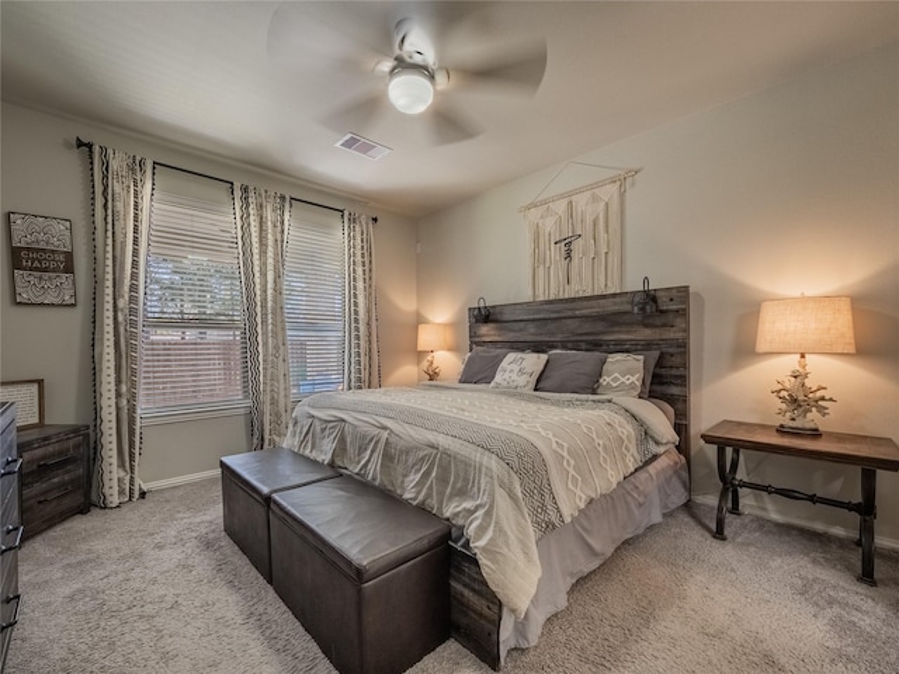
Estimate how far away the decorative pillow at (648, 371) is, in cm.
278.1
